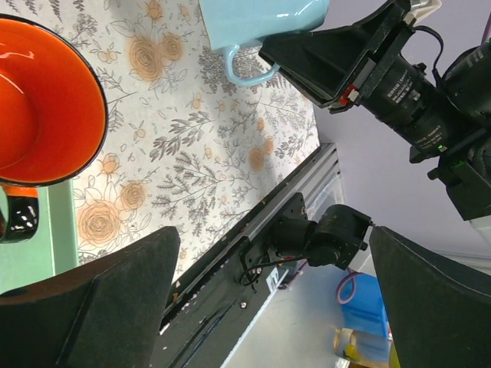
If someone said the camera shows the handle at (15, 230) on the gripper's left, would you agree or disagree?
[1] agree
[2] disagree
1
Seen from the wrist camera, if the gripper carried a box over to the mug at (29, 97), which way would the gripper move, left or right?
[1] right
[2] left
2
If the camera panned right, would the handle's distance from the centre of the view grow?
[1] no
[2] yes
2
